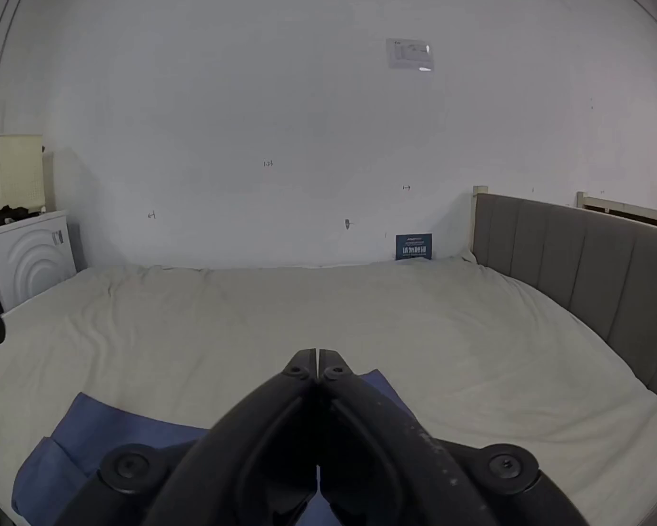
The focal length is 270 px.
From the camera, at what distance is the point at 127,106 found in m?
0.982

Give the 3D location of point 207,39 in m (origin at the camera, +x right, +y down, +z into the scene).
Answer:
(-0.579, -1.049, 0.899)

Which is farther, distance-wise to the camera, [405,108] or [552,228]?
[405,108]

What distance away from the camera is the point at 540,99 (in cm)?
97.0

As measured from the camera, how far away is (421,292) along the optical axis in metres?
0.837

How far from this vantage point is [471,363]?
489 mm

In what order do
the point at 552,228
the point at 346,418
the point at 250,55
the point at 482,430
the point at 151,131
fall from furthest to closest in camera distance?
the point at 151,131
the point at 250,55
the point at 552,228
the point at 482,430
the point at 346,418

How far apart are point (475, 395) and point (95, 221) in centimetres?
182.7

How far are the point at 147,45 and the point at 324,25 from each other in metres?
0.947

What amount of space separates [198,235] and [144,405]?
939 mm

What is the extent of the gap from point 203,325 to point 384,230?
83.9cm

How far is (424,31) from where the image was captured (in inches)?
35.36

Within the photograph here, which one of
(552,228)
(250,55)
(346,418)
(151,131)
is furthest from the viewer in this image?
(151,131)

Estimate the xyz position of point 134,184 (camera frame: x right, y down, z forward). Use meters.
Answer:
(-0.993, -0.378, 1.112)

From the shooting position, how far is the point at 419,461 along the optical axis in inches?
1.94

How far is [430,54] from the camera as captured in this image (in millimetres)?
937

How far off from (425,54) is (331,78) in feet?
1.541

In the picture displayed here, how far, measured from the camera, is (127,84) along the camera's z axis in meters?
0.941

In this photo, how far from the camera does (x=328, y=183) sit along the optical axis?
44.30 inches

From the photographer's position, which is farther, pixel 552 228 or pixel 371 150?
pixel 371 150

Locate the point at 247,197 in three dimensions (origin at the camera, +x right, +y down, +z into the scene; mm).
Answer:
(-361, -285, 1141)

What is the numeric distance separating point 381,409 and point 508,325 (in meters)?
0.679

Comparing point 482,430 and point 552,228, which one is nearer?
point 482,430
